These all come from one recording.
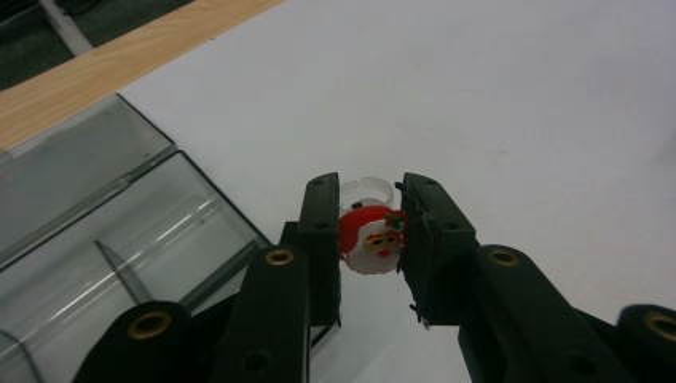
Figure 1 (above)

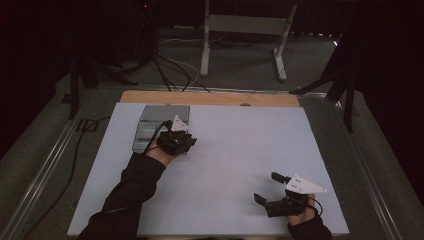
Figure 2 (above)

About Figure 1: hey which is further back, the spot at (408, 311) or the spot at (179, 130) spot at (179, 130)
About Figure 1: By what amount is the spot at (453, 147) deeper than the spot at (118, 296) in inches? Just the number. 2.0
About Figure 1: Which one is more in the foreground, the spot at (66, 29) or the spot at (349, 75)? spot at (349, 75)
